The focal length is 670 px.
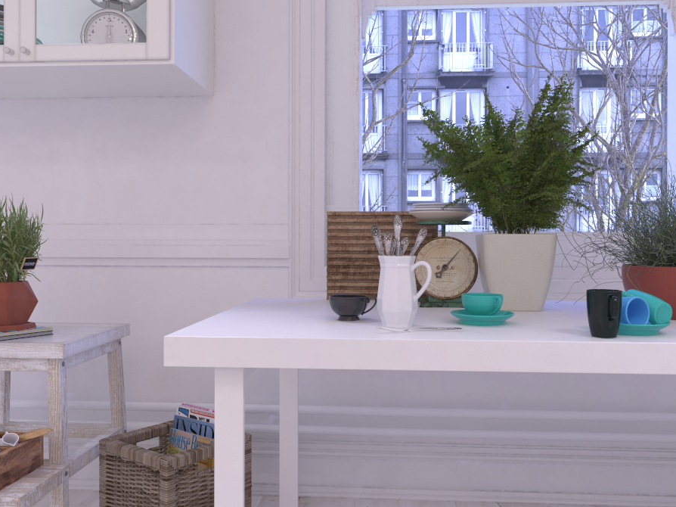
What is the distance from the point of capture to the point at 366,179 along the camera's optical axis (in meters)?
5.43

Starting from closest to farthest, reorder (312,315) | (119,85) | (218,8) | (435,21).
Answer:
(312,315), (119,85), (218,8), (435,21)

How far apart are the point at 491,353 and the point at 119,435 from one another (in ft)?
3.66

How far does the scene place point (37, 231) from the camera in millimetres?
1729

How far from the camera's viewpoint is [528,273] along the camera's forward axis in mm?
1481

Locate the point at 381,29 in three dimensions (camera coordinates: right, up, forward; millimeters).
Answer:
(352, 1816, 5395)

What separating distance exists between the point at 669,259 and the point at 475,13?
14.4ft

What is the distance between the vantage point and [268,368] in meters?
2.13

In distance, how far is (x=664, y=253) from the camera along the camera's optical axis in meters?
1.35

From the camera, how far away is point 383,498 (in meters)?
2.03

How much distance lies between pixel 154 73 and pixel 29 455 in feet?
3.34

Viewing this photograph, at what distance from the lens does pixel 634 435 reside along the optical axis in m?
1.98

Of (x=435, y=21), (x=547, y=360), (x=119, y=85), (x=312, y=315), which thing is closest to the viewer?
(x=547, y=360)

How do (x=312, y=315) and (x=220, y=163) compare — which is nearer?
(x=312, y=315)

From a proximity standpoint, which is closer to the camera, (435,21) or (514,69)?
(514,69)

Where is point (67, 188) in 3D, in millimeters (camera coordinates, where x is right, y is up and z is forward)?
(-872, 209, 2172)

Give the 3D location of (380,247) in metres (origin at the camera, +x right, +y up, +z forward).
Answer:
(0.08, 0.01, 1.26)

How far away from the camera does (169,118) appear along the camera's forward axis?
7.02 ft

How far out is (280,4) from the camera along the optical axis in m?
2.10

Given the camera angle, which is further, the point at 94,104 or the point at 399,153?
the point at 399,153

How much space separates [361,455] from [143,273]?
0.90 m

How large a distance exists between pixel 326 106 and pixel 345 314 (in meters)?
1.01

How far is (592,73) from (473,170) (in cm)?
434
